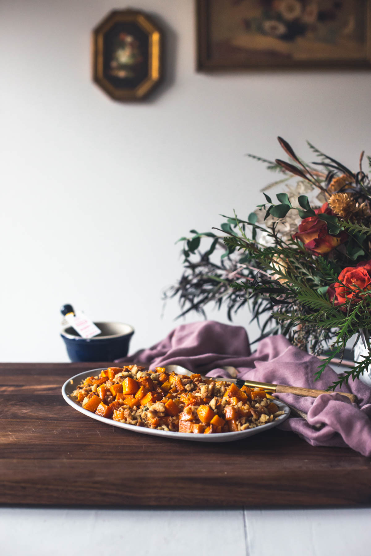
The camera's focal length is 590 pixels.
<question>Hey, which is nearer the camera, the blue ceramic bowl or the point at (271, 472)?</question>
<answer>point at (271, 472)</answer>
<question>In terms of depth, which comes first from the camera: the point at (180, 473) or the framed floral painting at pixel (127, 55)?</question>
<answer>point at (180, 473)</answer>
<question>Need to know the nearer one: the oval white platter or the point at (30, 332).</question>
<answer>oval white platter</answer>
